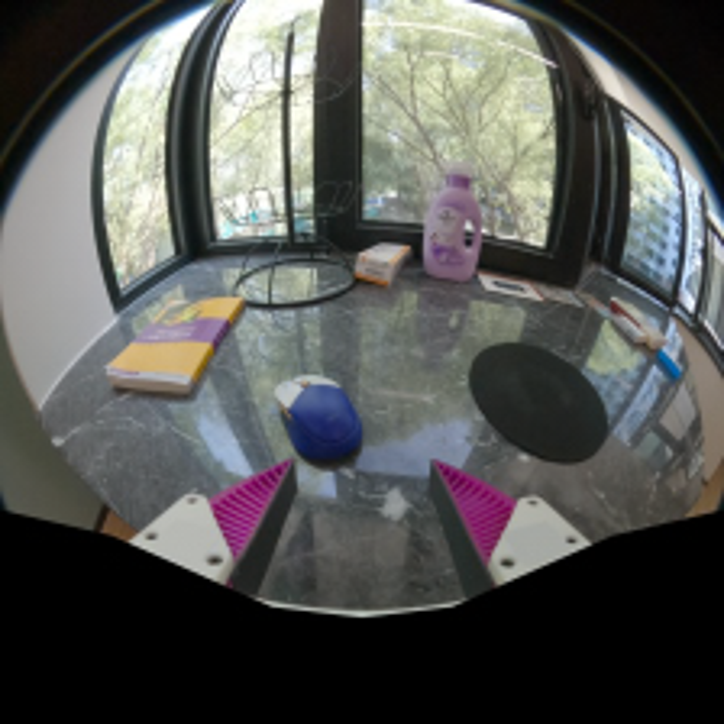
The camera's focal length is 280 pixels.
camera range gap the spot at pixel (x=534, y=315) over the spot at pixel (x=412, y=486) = 26.3 centimetres
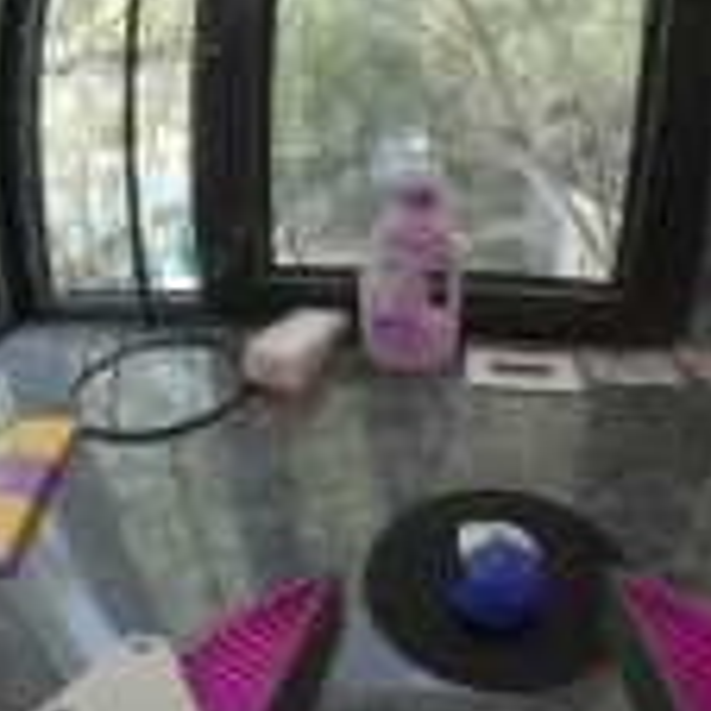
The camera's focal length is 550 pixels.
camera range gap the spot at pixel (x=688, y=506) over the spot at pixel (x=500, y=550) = 8.7 centimetres
